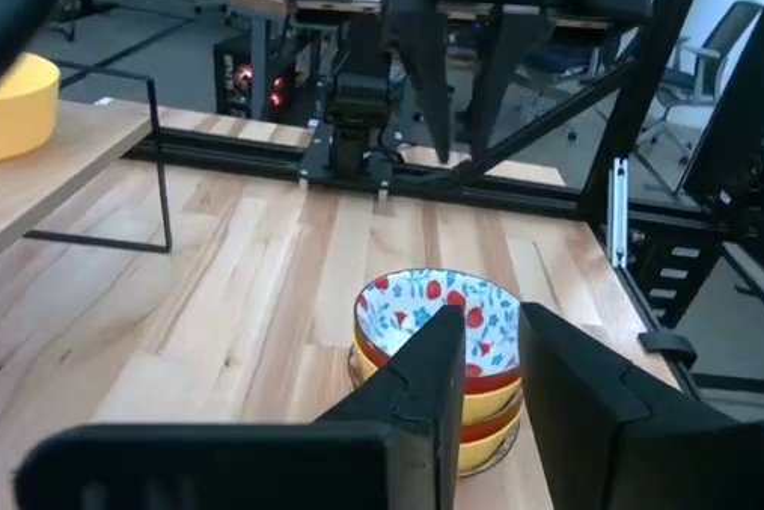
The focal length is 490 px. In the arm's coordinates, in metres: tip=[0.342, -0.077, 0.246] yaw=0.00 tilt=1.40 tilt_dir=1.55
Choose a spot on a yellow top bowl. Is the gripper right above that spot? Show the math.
Yellow top bowl: at (11, 119)
Spot straight below the gripper: below the picture
Error right in the picture ~ -0.286 m
Error up in the picture ~ 0.219 m
Picture right, in the arm's axes = (cos(yaw), sin(yaw)) = (cos(0.00), sin(0.00)) = (1.000, 0.000)
Picture up, in the arm's axes = (-sin(yaw), cos(yaw)) = (0.000, 1.000)
Move = error right * picture right + error up * picture up = -0.286 * (1.000, 0.000) + 0.219 * (0.000, 1.000) = (-0.286, 0.219) m
Goal = tip + move = (0.342, -0.077) + (-0.286, 0.219) = (0.056, 0.142) m
Distance to move = sqrt((-0.286)**2 + 0.219**2) = 0.360 m
Lined up (within 0.02 m)? 0.360 >= 0.02, so no
